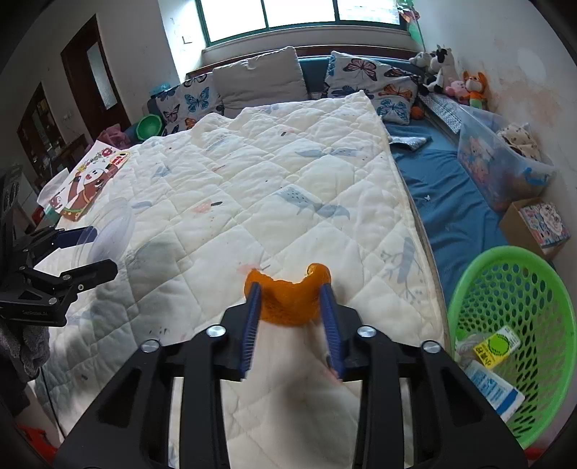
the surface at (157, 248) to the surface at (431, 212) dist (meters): 0.694
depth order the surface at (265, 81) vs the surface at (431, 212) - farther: surface at (265, 81)
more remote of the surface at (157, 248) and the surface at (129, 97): surface at (129, 97)
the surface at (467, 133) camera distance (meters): 0.615
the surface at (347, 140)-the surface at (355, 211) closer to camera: surface at (355, 211)
